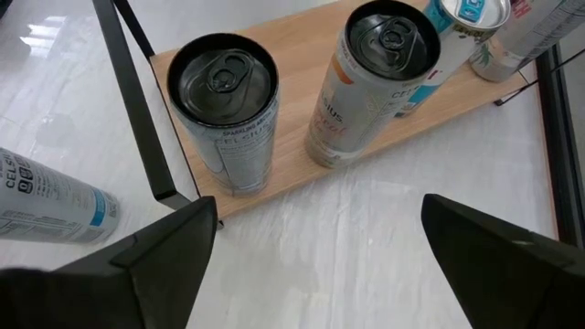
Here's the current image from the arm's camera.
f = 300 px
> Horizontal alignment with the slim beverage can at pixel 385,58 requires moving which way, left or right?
Right.
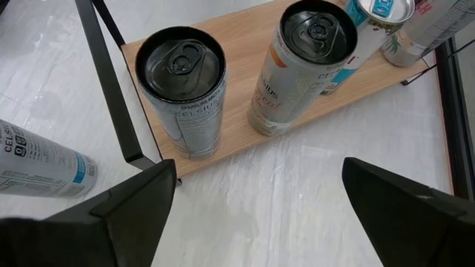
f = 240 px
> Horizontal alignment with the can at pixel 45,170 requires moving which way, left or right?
Left.
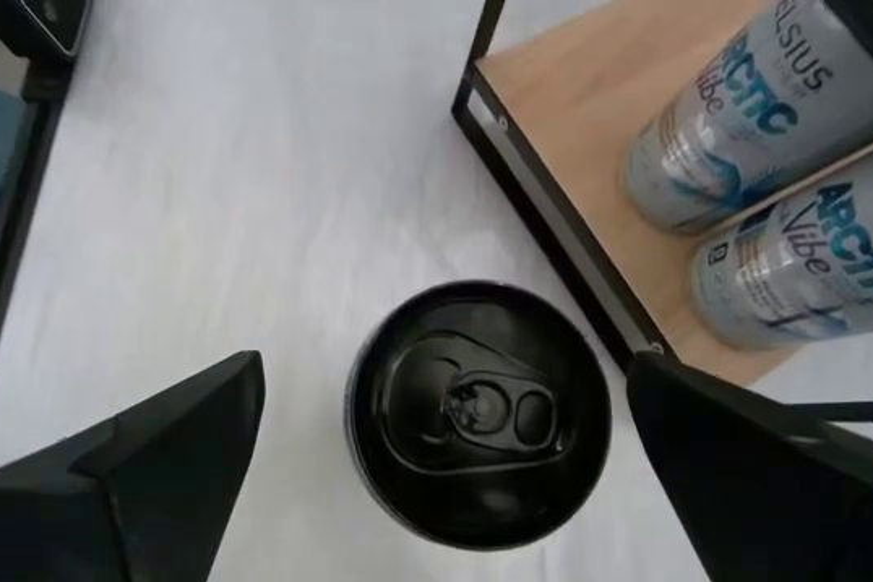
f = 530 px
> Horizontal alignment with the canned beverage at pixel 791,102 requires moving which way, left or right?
Right.
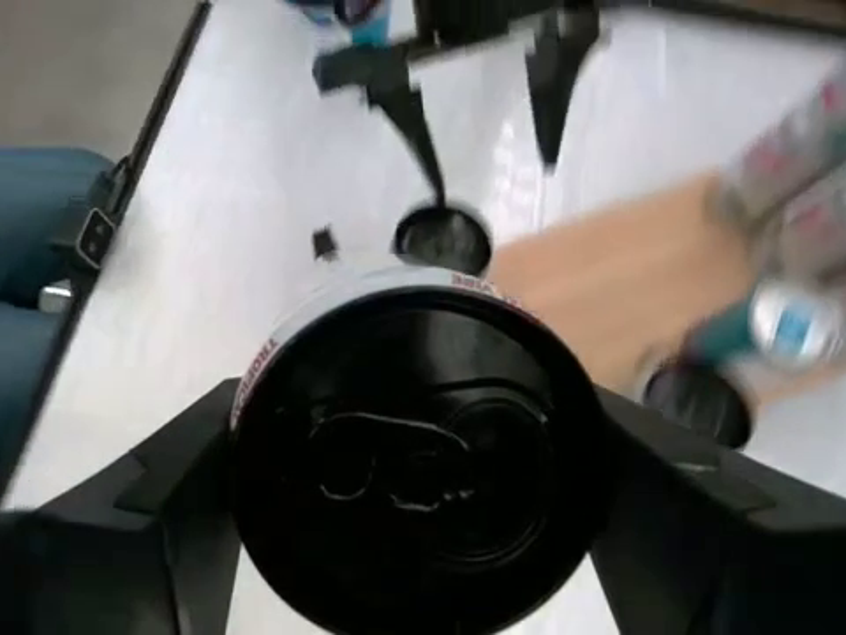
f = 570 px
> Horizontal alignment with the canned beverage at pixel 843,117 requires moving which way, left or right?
Right.
